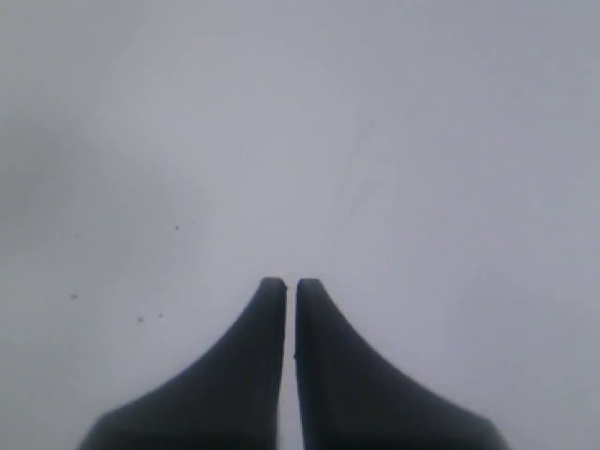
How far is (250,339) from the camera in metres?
0.082

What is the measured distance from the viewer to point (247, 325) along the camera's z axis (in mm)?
87

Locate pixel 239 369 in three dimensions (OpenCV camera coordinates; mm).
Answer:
(-9, 26, 71)

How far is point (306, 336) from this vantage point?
88 millimetres

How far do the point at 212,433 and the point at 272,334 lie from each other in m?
0.038

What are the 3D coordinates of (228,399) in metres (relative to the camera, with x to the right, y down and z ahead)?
(-0.009, 0.026, 0.061)

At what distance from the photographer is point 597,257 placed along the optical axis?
25.2cm

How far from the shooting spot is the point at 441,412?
59mm

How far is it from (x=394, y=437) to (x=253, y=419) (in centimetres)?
1.7

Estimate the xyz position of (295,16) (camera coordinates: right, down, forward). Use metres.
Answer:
(-0.001, -0.108, 0.268)

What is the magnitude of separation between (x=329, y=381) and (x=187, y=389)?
21 millimetres

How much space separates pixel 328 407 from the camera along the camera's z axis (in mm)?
61

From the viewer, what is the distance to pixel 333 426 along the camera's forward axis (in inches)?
2.14

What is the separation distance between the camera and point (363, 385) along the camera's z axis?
6.7 centimetres

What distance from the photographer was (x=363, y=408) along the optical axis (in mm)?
60
